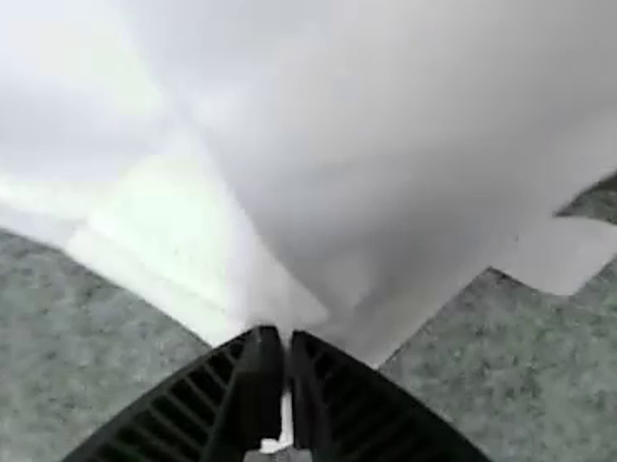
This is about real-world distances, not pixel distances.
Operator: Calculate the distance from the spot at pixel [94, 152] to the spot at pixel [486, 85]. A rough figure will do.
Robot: About 6 centimetres.
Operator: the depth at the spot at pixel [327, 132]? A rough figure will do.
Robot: The camera is 12 centimetres from the spot at pixel [327, 132].
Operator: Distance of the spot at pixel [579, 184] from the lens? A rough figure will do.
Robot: Maybe 12 centimetres.
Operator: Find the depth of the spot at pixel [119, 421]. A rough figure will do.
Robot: The depth is 10 centimetres.
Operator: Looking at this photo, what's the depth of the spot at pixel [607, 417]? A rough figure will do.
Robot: 16 centimetres, roughly.
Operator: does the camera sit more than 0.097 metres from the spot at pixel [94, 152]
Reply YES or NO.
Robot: YES
